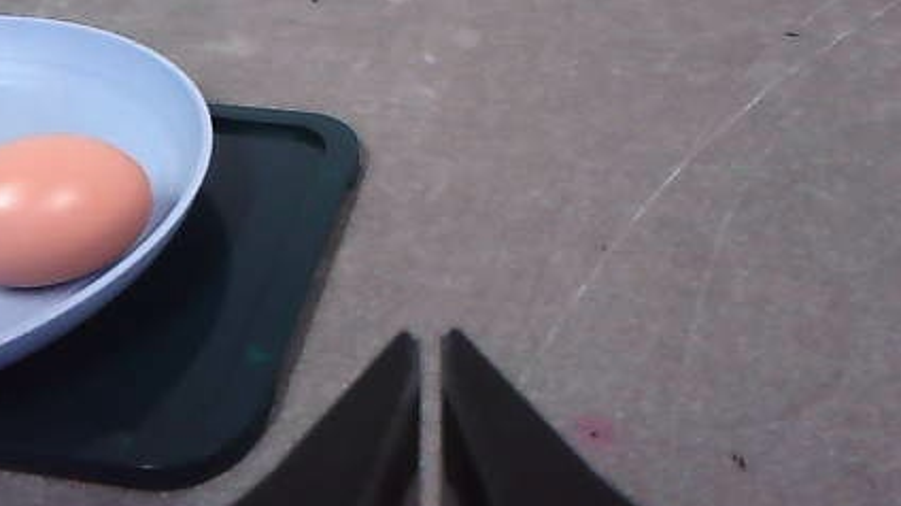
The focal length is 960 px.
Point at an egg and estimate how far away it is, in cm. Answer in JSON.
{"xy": [41, 211], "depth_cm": 26.5}
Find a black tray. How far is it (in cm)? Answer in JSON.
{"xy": [156, 396], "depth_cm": 25.7}
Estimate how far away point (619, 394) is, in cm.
26.8
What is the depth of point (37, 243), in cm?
26.3
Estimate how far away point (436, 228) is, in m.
0.325
